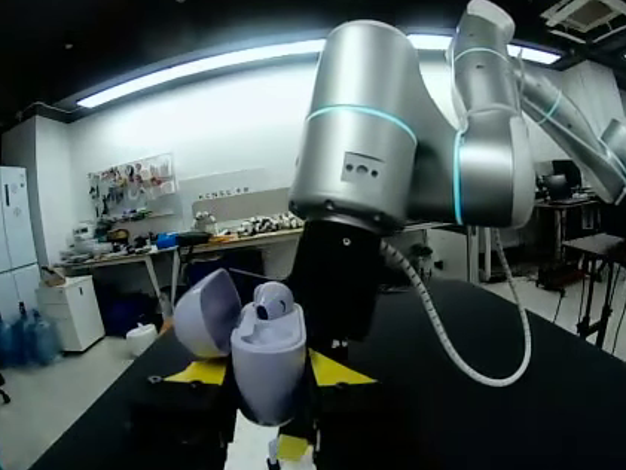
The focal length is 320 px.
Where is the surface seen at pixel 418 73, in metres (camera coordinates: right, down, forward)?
(0.098, -0.142, 0.243)

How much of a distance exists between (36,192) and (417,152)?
12.301 ft

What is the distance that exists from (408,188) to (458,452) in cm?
23.8

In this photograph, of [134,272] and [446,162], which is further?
[134,272]

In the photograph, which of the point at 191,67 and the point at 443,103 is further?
the point at 443,103

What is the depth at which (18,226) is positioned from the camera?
2.16 metres

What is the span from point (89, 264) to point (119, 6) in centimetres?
263.3

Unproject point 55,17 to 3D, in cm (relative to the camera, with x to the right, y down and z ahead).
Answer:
(-247.9, -223.8, 174.3)

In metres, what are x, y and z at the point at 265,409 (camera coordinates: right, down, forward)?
(-0.015, 0.059, 0.093)

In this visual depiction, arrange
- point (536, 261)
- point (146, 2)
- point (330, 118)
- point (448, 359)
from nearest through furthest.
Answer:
point (330, 118), point (448, 359), point (146, 2), point (536, 261)

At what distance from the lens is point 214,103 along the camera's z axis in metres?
3.02

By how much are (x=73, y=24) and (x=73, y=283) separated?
269.1cm

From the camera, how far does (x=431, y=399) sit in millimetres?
301

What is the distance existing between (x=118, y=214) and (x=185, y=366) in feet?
10.85

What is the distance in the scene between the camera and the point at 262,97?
3.04 meters

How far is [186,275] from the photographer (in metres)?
2.75

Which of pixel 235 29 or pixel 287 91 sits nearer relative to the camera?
pixel 235 29

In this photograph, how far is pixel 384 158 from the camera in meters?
0.21

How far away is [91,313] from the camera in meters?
2.22

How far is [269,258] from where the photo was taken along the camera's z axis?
3092 mm

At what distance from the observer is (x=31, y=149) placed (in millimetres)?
2359

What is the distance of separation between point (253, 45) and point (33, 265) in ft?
10.49

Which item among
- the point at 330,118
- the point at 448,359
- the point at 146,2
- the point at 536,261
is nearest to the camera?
the point at 330,118
